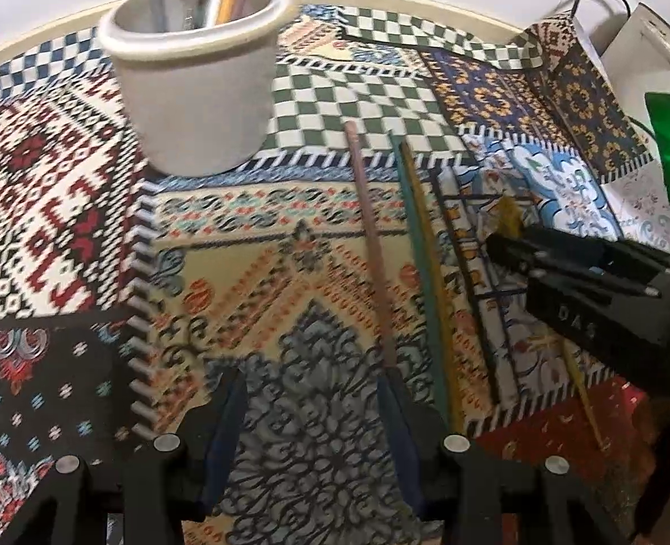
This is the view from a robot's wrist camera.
**Tell me if the point at <117, 129> is nearer to the camera than 30 cm.**
yes

**From the point at <117, 129>, how far is the point at <503, 30> (cm)? Number only.**
41.6

**Estimate the true distance between the point at <342, 382> and the point at <542, 57>. Use cm. Number only.**
40.6

**Camera distance of the point at <503, 30> (cm)? Number only.**
30.7

**please estimate depth for the point at <542, 57>
Use cm. Number only.**
29.1

**Does the point at <593, 154> or the point at <408, 513> sit farther from the camera?**
point at <593, 154>

**Give me the depth of the point at <342, 382>. Use cm. Number only.**
15.0

